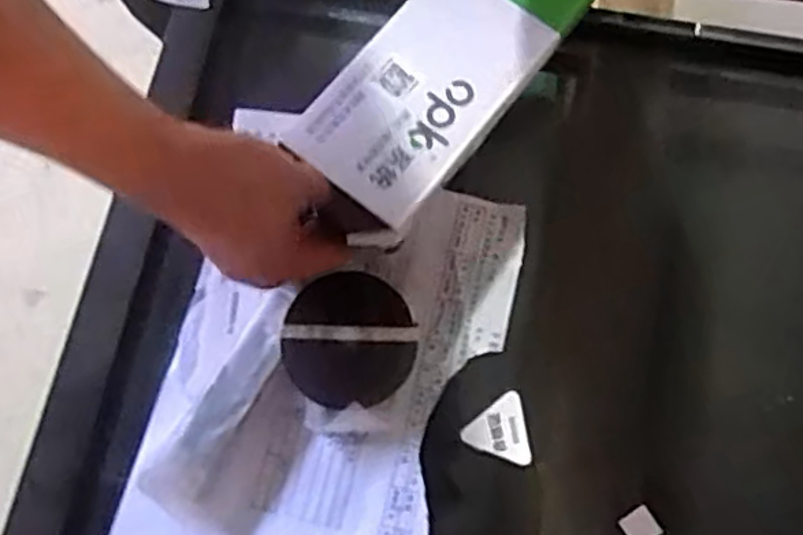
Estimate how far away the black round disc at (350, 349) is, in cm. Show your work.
Opposite edges: (346, 269), (345, 410)
True span: about 8.8 cm
Apparent span = sqrt((346 - 345)^2 + (410 - 269)^2) = 141 px
Focal length: about 810 px
Distance = focal length * true span / apparent span = 810 * 8.8 / 141 = 50.6 cm
